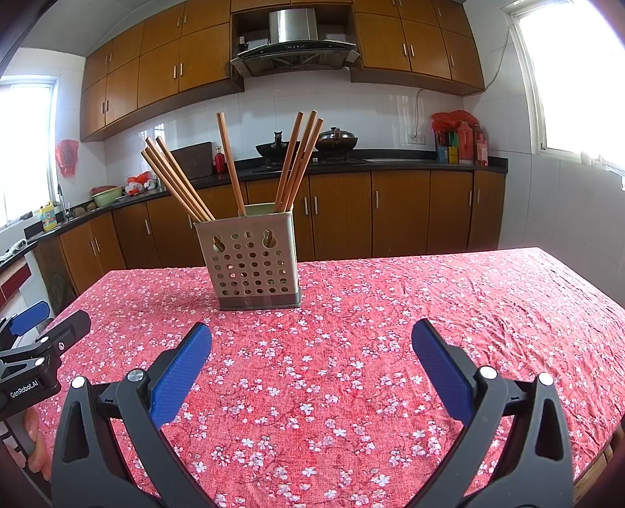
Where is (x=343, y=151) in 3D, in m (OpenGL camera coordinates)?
(0.212, 0.702, -1.533)

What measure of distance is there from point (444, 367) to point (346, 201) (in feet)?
4.685

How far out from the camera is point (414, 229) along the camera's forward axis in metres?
1.531

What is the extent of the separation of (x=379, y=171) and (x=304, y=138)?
127.1cm

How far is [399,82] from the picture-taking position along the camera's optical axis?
1532mm

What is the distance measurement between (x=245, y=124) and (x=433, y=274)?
1.883m

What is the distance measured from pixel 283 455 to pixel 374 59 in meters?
1.941

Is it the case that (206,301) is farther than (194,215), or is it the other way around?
(206,301)

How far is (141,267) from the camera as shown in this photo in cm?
155.1

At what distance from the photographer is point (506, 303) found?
294 mm

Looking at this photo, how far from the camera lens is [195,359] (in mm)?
94

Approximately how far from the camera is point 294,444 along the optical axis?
0.517 ft

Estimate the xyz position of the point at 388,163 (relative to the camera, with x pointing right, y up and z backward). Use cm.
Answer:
(47.4, 56.1, -138.1)

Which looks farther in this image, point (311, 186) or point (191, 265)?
point (191, 265)

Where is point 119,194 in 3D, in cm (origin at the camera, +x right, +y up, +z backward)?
(-180.1, 56.2, -167.7)

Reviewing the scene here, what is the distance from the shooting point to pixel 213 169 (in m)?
1.801

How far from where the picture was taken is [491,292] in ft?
1.073

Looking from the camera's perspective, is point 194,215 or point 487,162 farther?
point 487,162

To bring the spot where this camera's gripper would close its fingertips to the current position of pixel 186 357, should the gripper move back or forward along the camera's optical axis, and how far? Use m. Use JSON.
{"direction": "back", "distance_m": 0.043}

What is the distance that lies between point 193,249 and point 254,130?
1.059 meters

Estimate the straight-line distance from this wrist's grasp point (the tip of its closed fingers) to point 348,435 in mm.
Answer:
127

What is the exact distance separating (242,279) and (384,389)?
9.24 inches

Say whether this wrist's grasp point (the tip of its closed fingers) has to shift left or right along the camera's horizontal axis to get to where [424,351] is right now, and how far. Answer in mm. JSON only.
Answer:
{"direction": "right", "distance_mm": 50}

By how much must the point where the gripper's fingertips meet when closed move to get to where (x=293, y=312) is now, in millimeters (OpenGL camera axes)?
(-28, -48, -213)

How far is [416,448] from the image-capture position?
5.45 inches

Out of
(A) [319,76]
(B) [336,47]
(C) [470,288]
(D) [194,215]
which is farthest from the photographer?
(A) [319,76]

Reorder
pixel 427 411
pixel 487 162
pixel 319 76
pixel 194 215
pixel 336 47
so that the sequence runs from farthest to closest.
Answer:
pixel 319 76
pixel 487 162
pixel 336 47
pixel 194 215
pixel 427 411
